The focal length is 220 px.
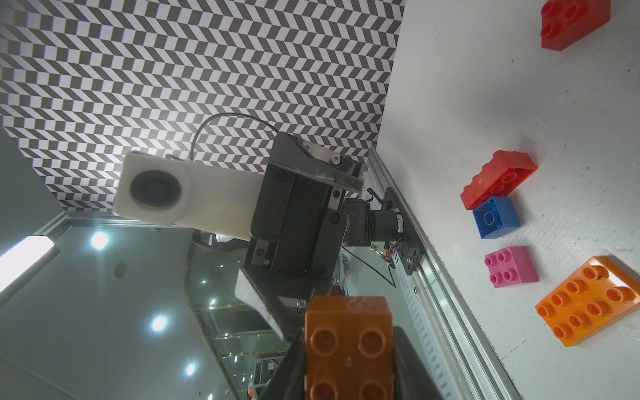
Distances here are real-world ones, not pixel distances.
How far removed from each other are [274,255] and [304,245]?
0.078 feet

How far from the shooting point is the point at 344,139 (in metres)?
0.62

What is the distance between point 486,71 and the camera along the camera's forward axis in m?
0.25

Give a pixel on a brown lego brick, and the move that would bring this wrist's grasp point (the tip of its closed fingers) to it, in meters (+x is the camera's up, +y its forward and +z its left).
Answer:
(347, 342), offset (0.007, -0.015, 0.000)

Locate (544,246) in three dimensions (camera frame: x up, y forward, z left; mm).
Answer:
(-29, 187, -176)

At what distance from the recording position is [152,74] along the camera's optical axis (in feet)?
1.56

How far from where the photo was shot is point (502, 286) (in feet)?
0.69

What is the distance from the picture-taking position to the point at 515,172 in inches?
7.83

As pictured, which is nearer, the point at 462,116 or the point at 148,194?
the point at 148,194

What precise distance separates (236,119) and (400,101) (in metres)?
0.40

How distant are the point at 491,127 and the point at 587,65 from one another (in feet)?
0.27

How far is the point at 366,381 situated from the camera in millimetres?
76

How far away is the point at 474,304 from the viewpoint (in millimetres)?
259

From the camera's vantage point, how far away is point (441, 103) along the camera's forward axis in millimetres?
323

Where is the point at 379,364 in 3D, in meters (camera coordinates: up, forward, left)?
(-0.050, 0.077, -0.015)

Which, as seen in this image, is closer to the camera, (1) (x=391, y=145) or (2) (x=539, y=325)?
(2) (x=539, y=325)

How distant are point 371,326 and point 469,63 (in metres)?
0.32

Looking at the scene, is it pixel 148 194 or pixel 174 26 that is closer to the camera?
pixel 148 194
